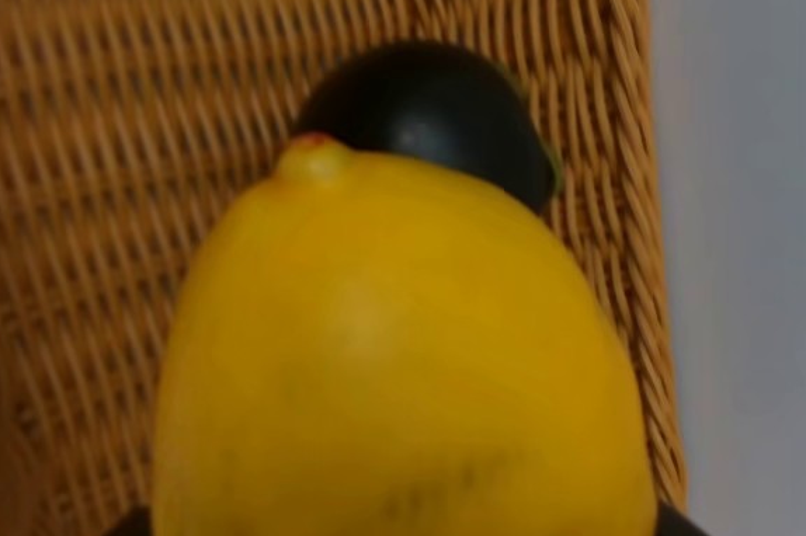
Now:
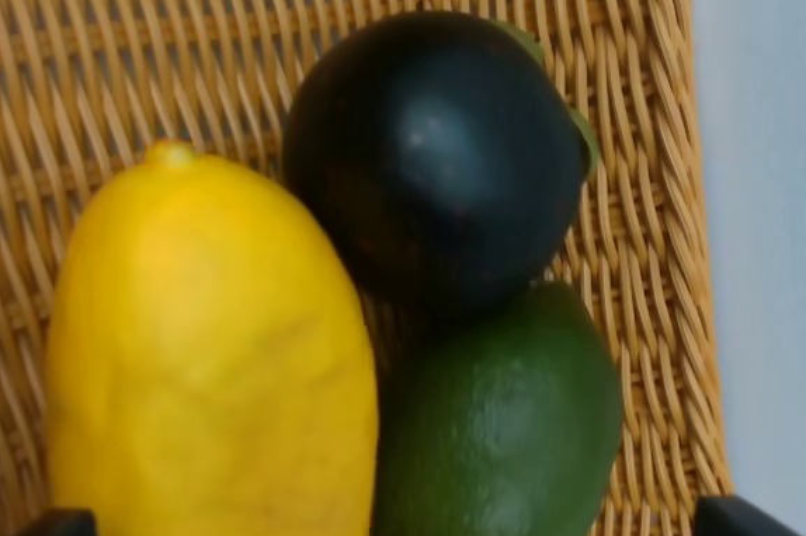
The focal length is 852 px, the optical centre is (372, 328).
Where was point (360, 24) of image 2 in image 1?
[359, 47]
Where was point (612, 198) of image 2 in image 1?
[579, 200]
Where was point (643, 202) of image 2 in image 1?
[605, 204]
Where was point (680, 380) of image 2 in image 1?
[637, 362]
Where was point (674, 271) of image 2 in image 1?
[632, 265]
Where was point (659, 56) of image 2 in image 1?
[619, 78]
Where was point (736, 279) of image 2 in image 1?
[694, 273]
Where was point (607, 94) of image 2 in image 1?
[574, 110]
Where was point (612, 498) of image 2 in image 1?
hidden
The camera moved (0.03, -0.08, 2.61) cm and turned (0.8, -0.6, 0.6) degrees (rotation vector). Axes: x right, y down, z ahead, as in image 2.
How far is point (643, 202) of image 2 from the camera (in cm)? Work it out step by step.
In image 1: (605, 204)
Lens distortion: small
Corrected for the turn = (605, 204) rotated by (-0.8, 0.6, -0.6) degrees = (613, 213)
Parallax in x = 613 − 643 = -30 px
Pixels from centre = 613 − 372 = 241 px
Depth = (focal length × move right − pixels from centre × move ahead) / parallax = (852 × 0.03 − 241 × 2.61) / (-30) = (25.56 − 629.01) / (-30) = -603.45 / (-30) = 20.1 cm
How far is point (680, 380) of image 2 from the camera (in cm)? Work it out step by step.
In image 1: (637, 362)
Lens distortion: small
Corrected for the turn = (637, 362) rotated by (-0.8, 0.6, -0.6) degrees = (647, 371)
Parallax in x = 647 − 680 = -33 px
Pixels from centre = 647 − 372 = 275 px
Depth = (focal length × move right − pixels from centre × move ahead) / parallax = (852 × 0.03 − 275 × 2.61) / (-33) = (25.56 − 717.75) / (-33) = -692.19 / (-33) = 21.0 cm
